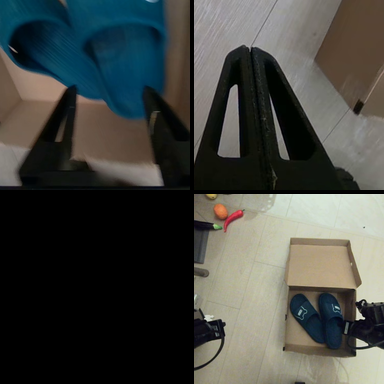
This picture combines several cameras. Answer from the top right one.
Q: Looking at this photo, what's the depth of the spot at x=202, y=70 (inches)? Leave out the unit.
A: 15.5
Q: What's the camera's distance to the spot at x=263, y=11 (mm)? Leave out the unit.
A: 380
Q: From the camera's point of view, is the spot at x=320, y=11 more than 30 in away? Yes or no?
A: No
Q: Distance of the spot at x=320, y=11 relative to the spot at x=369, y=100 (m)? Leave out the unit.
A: 0.118
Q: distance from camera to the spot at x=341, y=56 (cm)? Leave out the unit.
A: 39.9
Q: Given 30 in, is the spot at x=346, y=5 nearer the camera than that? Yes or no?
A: Yes
